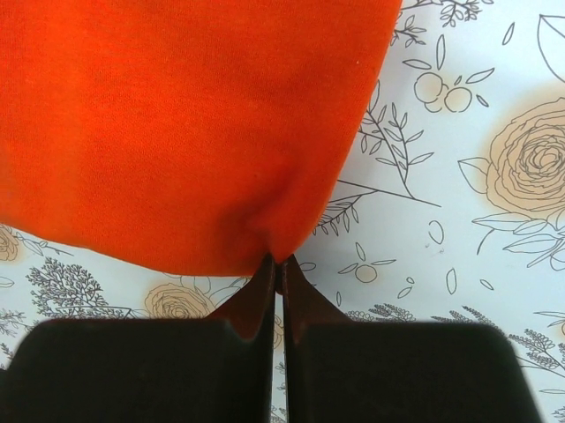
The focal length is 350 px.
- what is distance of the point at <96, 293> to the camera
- 0.185 m
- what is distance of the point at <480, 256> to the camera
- 0.136 m
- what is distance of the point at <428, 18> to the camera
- 0.104 m
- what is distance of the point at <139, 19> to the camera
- 0.112 m
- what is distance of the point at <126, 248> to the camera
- 0.152 m
